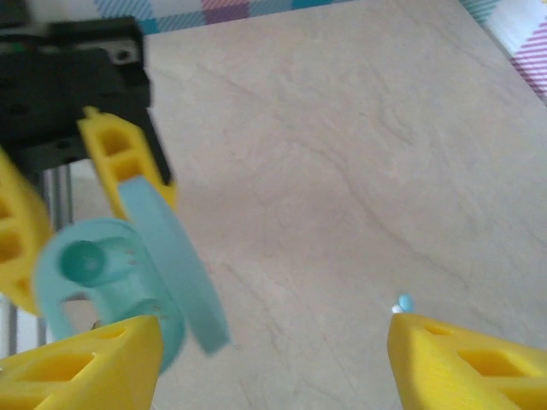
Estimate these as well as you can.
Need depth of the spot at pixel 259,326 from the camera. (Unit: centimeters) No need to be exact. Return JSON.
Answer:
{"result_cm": 37}
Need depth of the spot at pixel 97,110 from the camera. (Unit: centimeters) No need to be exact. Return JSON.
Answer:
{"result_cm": 12}
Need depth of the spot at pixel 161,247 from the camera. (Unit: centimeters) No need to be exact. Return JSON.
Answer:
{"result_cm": 10}
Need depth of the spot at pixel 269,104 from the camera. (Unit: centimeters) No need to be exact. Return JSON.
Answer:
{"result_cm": 50}
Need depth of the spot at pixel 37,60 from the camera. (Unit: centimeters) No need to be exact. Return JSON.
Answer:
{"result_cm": 12}
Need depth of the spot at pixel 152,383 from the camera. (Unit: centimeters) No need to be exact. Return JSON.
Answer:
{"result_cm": 9}
